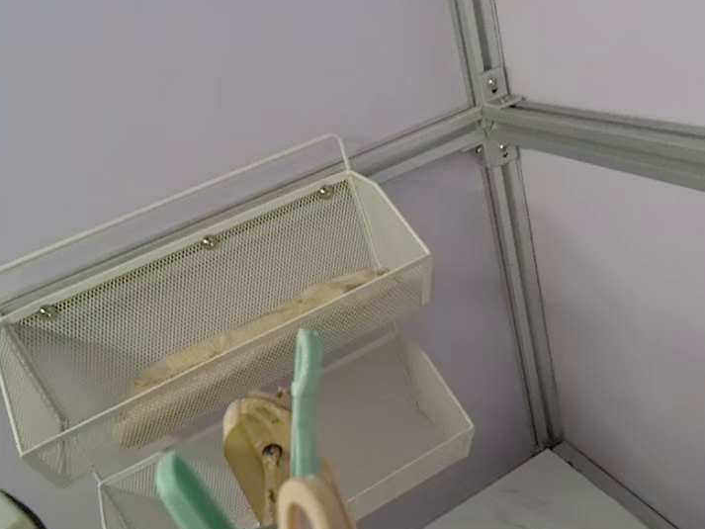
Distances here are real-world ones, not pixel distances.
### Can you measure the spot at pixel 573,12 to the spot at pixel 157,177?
It comes to 371 mm.

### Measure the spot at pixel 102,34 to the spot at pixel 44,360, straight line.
Estimated: 248 mm.

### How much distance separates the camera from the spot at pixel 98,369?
593 mm.

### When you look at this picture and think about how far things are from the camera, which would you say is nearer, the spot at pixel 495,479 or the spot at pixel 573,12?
I'd say the spot at pixel 573,12.

